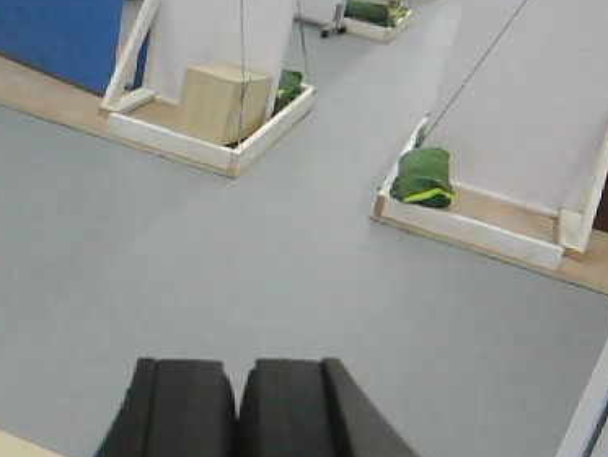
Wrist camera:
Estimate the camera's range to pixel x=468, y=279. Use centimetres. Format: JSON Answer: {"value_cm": 246.9}
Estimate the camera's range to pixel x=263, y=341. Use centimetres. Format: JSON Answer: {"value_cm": 194.5}
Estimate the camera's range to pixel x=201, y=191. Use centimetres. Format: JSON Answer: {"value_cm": 262.8}
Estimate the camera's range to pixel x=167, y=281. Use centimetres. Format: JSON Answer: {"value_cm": 208.2}
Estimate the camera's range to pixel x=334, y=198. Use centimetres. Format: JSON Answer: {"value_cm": 281.7}
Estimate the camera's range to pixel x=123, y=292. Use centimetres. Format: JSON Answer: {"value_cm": 198.9}
